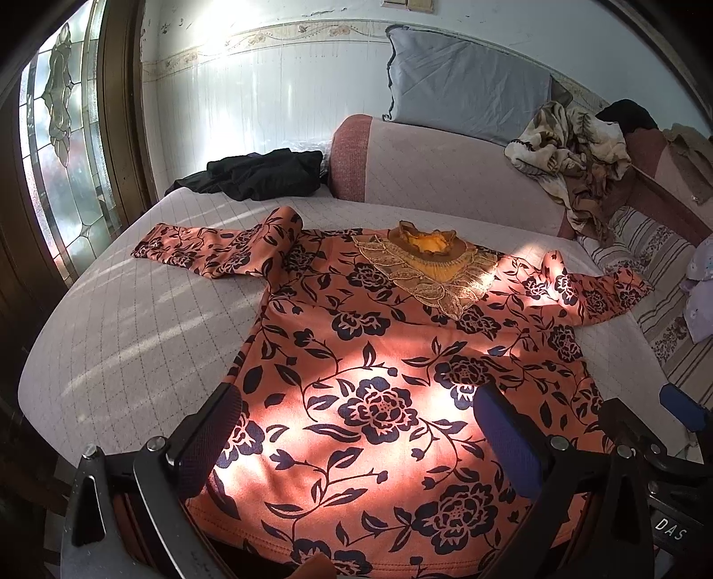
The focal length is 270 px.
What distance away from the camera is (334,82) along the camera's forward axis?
0.702 m

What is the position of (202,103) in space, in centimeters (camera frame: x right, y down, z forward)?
(-60.6, -79.9, 73.4)

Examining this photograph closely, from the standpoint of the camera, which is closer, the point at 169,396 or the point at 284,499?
the point at 284,499

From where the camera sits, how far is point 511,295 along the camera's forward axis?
41.6 cm

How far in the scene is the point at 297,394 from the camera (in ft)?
0.840

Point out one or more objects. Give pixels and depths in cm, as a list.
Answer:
- quilted bed (133,321): 30.1 cm

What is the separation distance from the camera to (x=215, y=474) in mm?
187

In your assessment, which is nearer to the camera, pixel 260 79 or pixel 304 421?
pixel 304 421

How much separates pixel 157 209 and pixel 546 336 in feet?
3.031

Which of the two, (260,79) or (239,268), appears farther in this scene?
(260,79)

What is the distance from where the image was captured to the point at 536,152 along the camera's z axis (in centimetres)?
55.1

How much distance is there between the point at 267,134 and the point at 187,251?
67.8 centimetres

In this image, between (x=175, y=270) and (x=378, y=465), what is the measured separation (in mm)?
431

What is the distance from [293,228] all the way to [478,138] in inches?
25.80

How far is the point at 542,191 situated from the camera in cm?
61.6

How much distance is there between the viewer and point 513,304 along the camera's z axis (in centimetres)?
39.6

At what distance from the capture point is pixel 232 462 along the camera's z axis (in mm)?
197

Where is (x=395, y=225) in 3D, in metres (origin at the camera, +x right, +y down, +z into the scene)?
(0.084, -0.172, 0.568)
